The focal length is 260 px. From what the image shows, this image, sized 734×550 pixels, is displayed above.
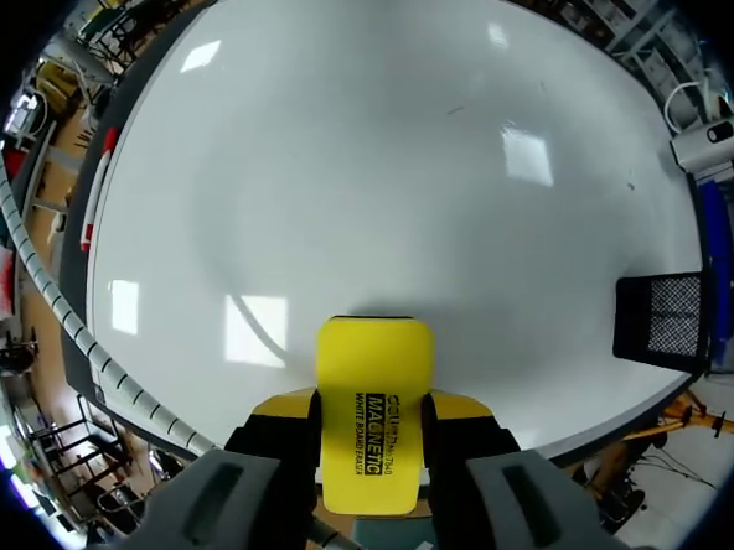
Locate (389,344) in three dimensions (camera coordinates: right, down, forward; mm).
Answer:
(9, 28, 101)

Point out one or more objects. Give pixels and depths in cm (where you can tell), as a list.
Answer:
- board (378, 162): 15.6 cm
- eraser (372, 399): 9.6 cm
- holder (662, 317)

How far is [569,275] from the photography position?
150 mm

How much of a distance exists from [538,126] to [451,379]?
213 millimetres

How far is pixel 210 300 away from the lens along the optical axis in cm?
14.9

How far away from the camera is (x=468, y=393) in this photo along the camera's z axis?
14.4 cm

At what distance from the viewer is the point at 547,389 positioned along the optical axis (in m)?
0.144

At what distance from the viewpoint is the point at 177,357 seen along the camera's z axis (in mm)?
145

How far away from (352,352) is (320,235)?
7.7cm

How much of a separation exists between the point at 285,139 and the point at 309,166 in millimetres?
31

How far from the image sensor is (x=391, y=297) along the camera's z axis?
0.489 ft

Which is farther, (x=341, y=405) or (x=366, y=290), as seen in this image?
(x=366, y=290)

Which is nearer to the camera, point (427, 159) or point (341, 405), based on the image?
point (341, 405)

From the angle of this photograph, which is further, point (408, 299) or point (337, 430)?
point (408, 299)

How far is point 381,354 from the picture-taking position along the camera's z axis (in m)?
0.100

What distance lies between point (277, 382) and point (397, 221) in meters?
0.123

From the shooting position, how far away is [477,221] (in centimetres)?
15.3

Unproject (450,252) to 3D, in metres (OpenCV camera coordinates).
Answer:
(0.050, -0.014, 0.151)
